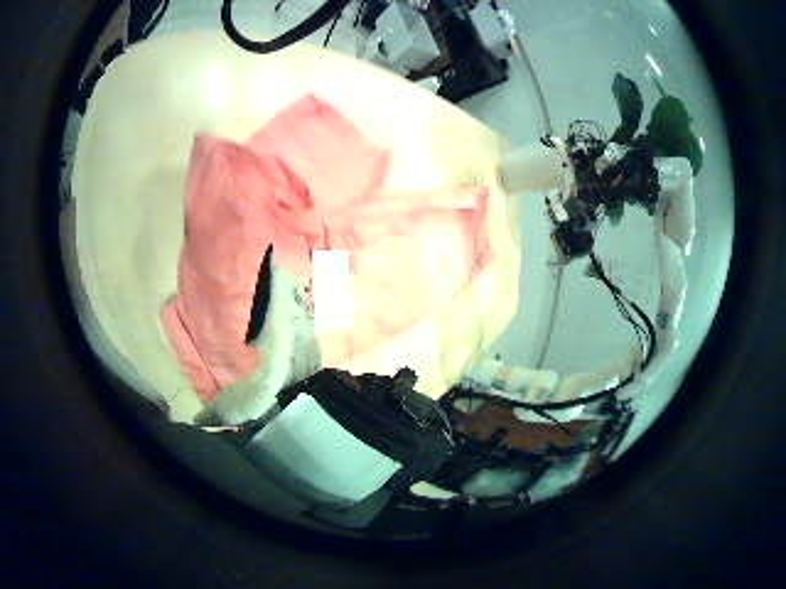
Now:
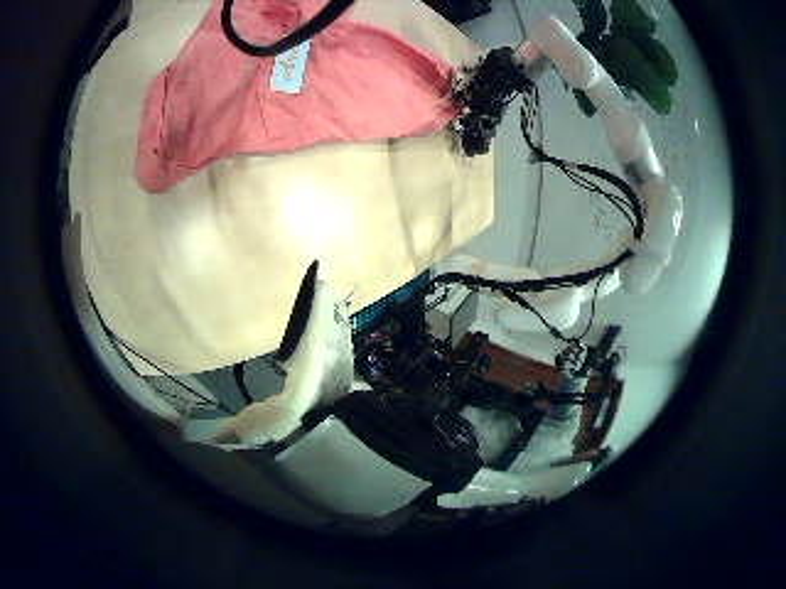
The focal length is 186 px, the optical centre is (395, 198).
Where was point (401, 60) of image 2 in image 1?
[444, 218]
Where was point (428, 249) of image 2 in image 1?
[462, 367]
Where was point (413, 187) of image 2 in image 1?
[451, 329]
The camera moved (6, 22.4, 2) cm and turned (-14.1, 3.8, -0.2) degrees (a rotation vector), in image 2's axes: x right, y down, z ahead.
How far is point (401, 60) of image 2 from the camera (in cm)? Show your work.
Match in image 1: (444, 218)
Lens distortion: too large to triangulate
Depth ≈ 31.0 cm
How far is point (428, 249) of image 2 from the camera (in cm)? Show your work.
Match in image 1: (462, 367)
Lens distortion: too large to triangulate
Depth ≈ 46.6 cm
